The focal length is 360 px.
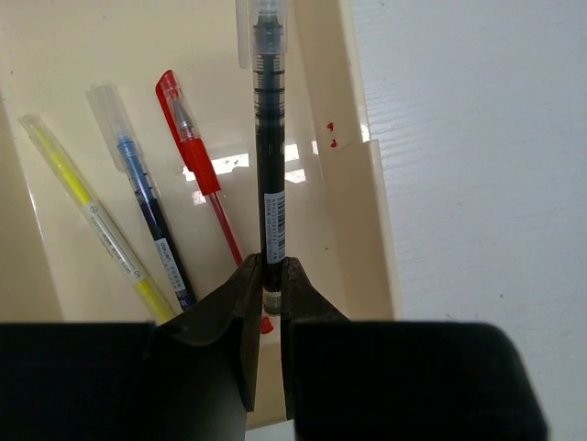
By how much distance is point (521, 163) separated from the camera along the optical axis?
218 millimetres

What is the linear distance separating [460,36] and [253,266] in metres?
0.18

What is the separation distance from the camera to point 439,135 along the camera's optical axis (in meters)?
0.21

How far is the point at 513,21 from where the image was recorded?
0.21 m

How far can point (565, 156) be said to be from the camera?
0.22 meters

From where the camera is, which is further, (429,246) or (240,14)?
(429,246)

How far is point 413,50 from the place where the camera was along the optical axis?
0.670 feet

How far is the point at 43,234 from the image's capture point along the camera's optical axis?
0.627 feet

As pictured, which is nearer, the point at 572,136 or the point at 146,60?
the point at 146,60

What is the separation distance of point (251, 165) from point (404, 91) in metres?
0.10

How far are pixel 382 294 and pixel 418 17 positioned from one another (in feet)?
0.52

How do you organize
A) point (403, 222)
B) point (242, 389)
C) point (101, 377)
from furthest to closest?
point (403, 222)
point (242, 389)
point (101, 377)

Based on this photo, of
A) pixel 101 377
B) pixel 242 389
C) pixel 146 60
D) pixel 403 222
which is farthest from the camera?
pixel 403 222

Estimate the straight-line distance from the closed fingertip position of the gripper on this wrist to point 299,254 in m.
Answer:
0.06

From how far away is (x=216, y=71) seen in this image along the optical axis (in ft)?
0.63

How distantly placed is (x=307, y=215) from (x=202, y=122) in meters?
0.08

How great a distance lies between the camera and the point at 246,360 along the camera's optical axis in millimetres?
95

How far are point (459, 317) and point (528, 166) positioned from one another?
0.10m

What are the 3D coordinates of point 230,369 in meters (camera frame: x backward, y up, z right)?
(-0.073, -0.030, -0.011)

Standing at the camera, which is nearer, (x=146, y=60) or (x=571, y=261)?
(x=146, y=60)

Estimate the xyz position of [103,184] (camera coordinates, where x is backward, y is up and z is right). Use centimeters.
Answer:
(-19.2, 2.1, -9.8)

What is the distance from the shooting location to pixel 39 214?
0.19 metres

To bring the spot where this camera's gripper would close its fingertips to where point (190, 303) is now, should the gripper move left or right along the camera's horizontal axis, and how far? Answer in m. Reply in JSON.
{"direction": "left", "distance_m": 0.048}

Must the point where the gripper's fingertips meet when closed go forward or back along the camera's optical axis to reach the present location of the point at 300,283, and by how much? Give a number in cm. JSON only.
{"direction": "back", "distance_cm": 4.0}

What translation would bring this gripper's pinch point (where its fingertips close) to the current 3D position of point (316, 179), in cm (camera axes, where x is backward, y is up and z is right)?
(-5.4, 4.2, 2.2)

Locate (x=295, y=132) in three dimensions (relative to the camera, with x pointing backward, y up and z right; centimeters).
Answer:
(-20.0, 5.0, 0.5)

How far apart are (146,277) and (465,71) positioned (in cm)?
21.8
